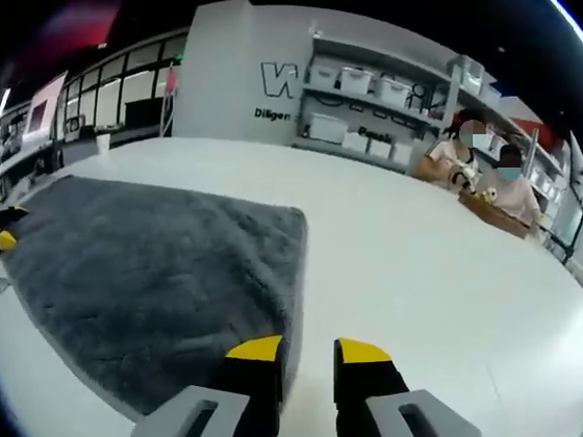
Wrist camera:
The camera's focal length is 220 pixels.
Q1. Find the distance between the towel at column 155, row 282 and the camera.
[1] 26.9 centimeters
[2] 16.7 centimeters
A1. 2

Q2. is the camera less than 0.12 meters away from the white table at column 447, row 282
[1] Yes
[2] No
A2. 2

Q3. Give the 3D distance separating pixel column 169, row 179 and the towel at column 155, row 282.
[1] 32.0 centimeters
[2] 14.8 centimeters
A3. 1

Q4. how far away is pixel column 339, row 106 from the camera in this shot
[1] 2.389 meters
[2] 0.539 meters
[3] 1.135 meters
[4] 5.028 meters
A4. 1

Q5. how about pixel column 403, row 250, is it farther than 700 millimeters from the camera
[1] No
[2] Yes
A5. 1

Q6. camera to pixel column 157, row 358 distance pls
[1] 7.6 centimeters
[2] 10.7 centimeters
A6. 2

